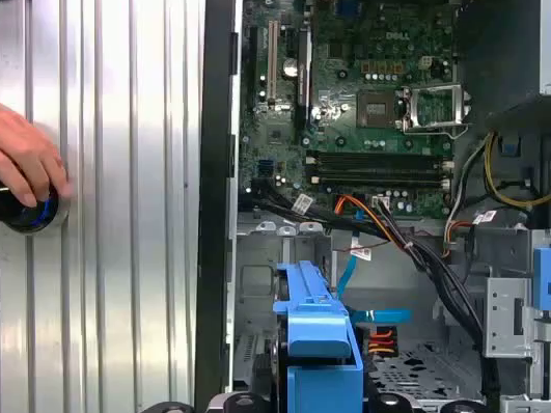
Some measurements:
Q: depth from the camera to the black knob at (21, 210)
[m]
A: About 0.423 m.
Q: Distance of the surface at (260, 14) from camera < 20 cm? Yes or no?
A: No.
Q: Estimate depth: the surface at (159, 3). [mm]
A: About 479 mm.
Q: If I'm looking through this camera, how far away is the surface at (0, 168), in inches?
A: About 15.5 in.
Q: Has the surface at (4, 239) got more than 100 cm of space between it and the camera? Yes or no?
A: No.
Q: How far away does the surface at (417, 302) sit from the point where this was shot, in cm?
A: About 46.6 cm.
